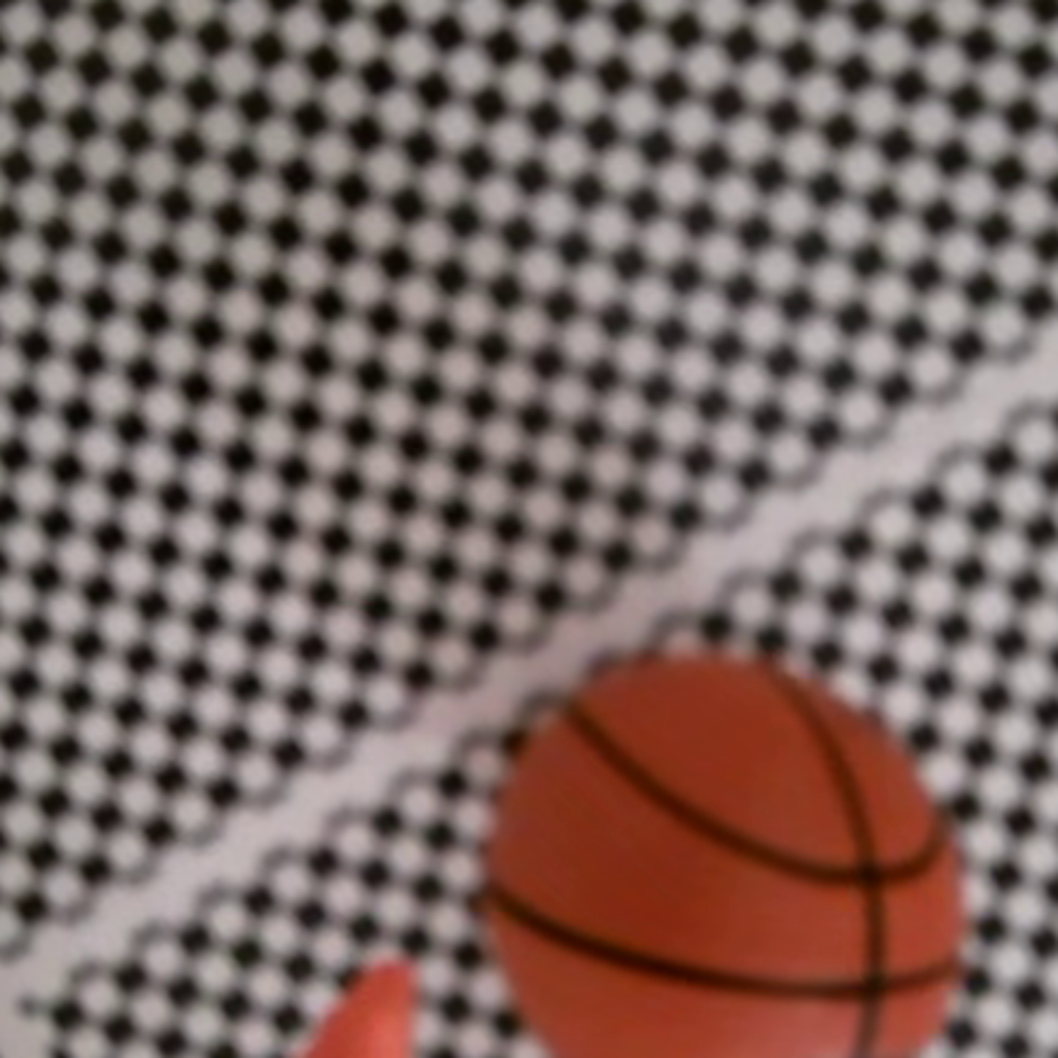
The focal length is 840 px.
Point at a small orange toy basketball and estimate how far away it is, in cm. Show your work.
Location: (728, 884)
Opposite edges: (489, 873), (960, 929)
Size in the image = sqrt((960 - 489)^2 + (929 - 873)^2) = 474 px
True size: about 4.9 cm
Distance = focal length * true size / size in the image = 840 * 4.9 / 474 = 8.7 cm
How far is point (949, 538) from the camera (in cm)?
13.4
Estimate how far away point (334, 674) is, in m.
0.137
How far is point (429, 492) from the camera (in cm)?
13.5
